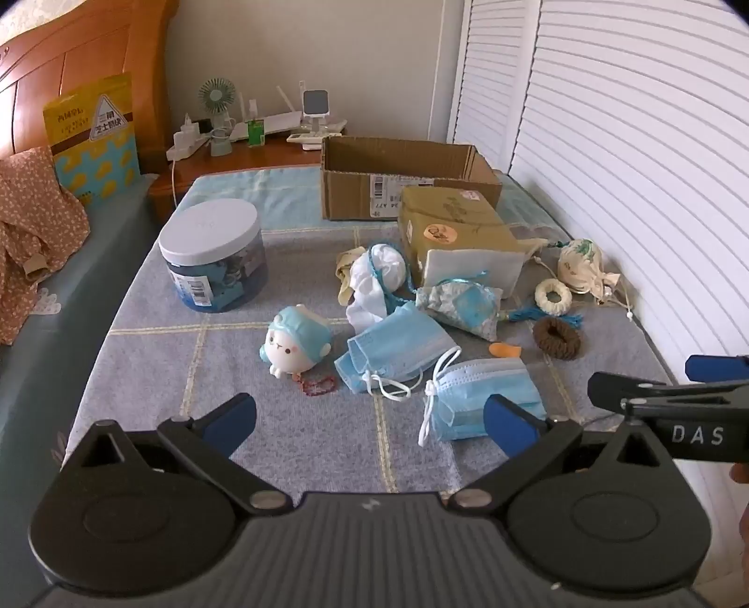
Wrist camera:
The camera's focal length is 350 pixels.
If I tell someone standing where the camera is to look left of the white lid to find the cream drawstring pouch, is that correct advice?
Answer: no
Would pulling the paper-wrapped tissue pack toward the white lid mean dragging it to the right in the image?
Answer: no
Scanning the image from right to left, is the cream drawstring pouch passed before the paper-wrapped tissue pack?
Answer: yes
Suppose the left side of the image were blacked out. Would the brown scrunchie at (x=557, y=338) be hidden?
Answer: no
